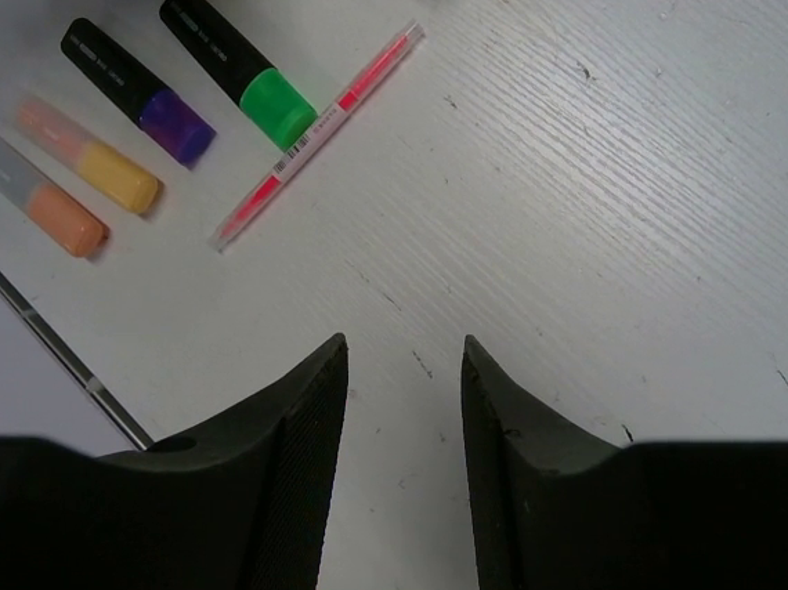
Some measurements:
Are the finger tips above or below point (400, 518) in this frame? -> Above.
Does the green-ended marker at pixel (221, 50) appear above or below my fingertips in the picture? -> Above.
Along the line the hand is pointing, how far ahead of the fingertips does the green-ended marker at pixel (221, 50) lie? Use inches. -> 7.0 in.
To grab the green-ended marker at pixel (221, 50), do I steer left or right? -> Left.
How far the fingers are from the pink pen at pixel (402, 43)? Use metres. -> 0.171 m.
